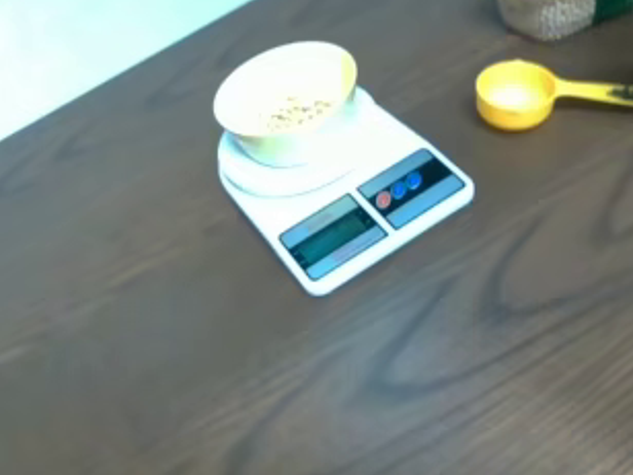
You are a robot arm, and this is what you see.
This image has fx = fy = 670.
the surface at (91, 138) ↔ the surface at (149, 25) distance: 16.9 centimeters
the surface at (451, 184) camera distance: 51.7 centimeters
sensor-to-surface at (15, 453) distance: 46.8 centimeters
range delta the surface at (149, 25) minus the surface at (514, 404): 41.2 centimeters
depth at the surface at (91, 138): 73.5 centimeters
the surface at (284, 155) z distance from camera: 53.0 centimeters
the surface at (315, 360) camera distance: 45.7 centimeters
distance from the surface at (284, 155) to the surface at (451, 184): 13.1 centimeters
